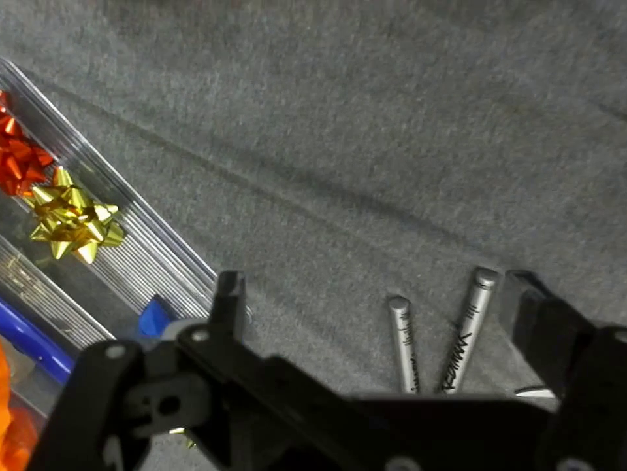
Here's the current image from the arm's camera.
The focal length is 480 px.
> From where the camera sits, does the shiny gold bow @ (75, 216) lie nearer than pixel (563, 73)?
No.
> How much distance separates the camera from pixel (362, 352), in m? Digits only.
0.381
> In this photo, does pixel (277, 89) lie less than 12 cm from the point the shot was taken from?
No.
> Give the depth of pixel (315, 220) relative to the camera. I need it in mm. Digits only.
331
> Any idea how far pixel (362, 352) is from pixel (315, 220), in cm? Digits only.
12.1
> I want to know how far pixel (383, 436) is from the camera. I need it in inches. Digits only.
3.0
